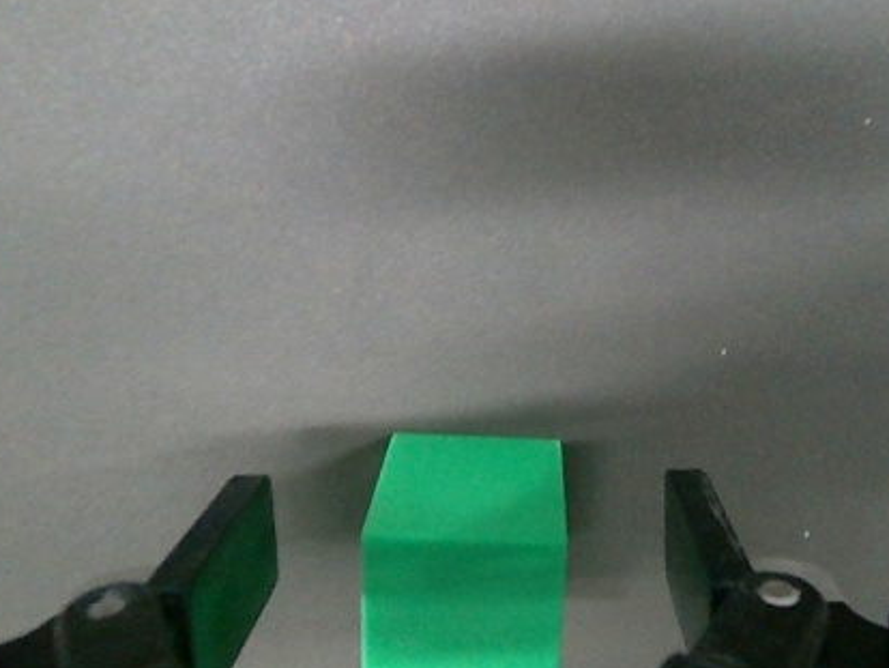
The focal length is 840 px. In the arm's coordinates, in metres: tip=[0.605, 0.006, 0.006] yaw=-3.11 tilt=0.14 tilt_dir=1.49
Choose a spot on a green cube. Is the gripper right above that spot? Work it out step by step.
Green cube: pixel (469, 598)
Spot straight below the gripper: (471, 540)
Gap right in the image ≈ 0.001 m
Gap up in the image ≈ 0.004 m
Image right, in the arm's axes = (cos(yaw), sin(yaw)) = (cos(-3.11), sin(-3.11)) = (-1.000, -0.032)
Image up, in the arm's axes = (-sin(yaw), cos(yaw)) = (0.032, -1.000)
Move = gap right × image right + gap up × image up = 0.001 × (-1.000, -0.032) + 0.004 × (0.032, -1.000) = (-0.001, -0.004) m
New position = tip + move = (0.605, 0.006) + (-0.001, -0.004) = (0.604, 0.002) m
Length of the move = √((-0.001)² + (-0.004)²) = 0.004 m
Lined up (within 0.02 m)? 0.004 < 0.02, so yes
